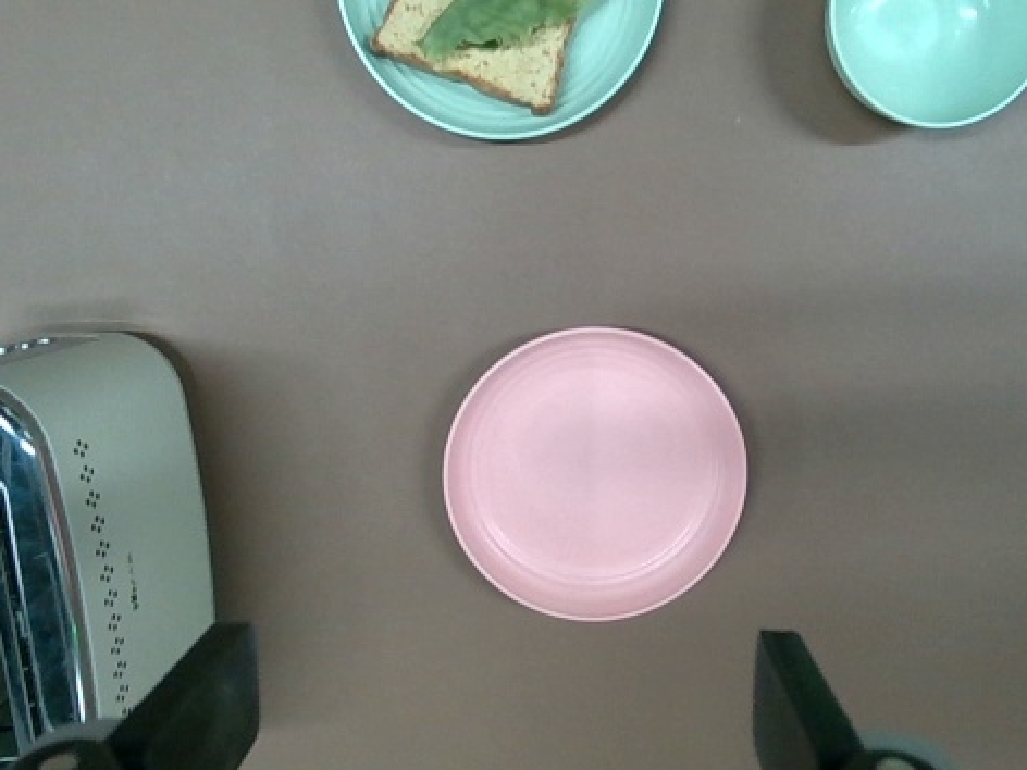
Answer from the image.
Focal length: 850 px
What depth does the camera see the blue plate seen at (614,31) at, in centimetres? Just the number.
52.7

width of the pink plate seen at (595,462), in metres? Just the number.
0.201

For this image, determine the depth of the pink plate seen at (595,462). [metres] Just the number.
0.574

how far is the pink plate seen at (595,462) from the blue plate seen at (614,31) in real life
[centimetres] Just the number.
28.0

